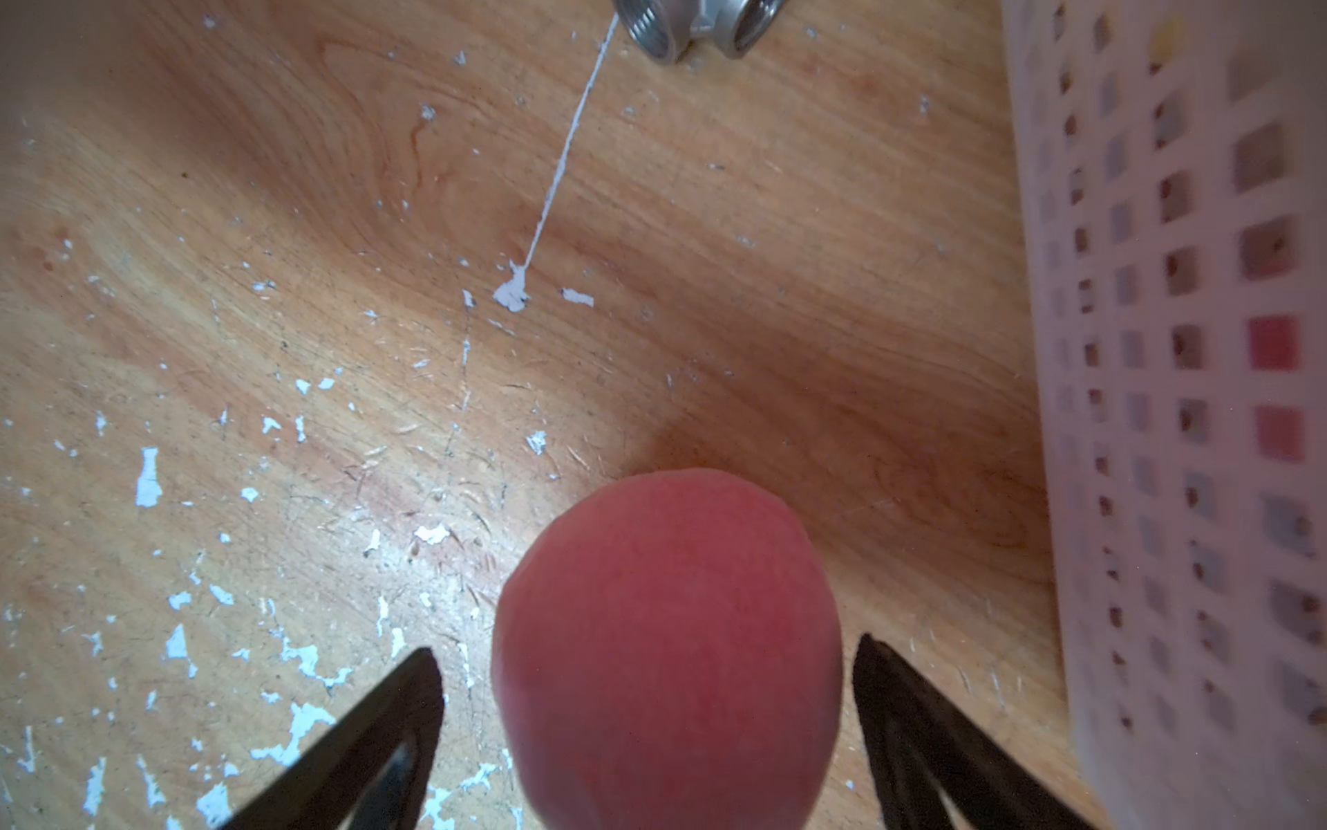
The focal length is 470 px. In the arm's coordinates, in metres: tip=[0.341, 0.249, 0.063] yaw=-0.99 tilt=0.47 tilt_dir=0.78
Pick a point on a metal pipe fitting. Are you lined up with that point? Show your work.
Metal pipe fitting: at (689, 29)
Spot straight below the gripper: (654, 672)
Error right in the picture ≈ 0.006 m
Error up in the picture ≈ 0.146 m
Picture right, in the arm's axes = (cos(yaw), sin(yaw)) = (cos(-0.99), sin(-0.99)) = (0.549, -0.836)
Picture up, in the arm's axes = (-sin(yaw), cos(yaw)) = (0.836, 0.549)
Move = error right × picture right + error up × picture up = 0.006 × (0.549, -0.836) + 0.146 × (0.836, 0.549) = (0.125, 0.075) m
Goal = tip + move = (0.341, 0.249) + (0.125, 0.075) = (0.466, 0.324) m
Distance to move = √(0.125² + 0.075²) = 0.146 m
Lined up (within 0.02 m)? 0.146 ≥ 0.02, so no
